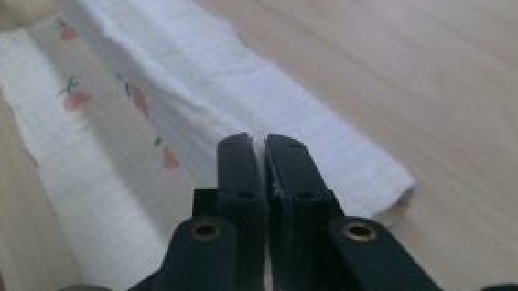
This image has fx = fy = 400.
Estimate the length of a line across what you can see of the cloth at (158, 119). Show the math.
True size ≈ 16.1 cm
Opposite edges: (65, 234), (233, 27)
Apparent size = √((233 - 65)² + (234 - 27)²) = 267 px
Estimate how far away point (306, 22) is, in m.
0.265
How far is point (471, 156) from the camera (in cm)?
19.2
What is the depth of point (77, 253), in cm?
18.8
